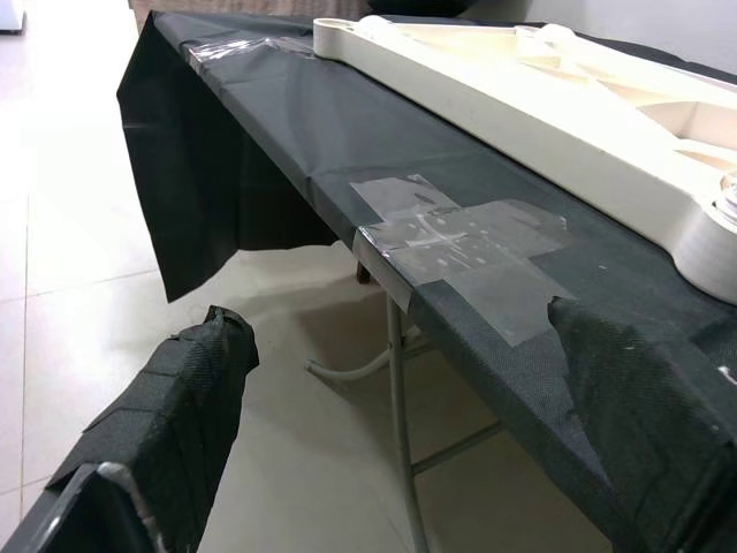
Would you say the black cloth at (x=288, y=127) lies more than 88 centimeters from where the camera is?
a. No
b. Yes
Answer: a
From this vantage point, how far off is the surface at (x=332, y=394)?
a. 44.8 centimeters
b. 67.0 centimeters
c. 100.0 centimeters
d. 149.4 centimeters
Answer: c
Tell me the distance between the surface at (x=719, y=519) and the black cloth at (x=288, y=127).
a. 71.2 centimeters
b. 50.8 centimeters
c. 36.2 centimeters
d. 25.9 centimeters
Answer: c
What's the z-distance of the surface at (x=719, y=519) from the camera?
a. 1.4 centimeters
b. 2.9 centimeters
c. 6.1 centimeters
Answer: c
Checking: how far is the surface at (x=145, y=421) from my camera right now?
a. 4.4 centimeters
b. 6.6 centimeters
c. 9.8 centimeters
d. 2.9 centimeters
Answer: b
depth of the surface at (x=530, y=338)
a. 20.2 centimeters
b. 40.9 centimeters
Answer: a
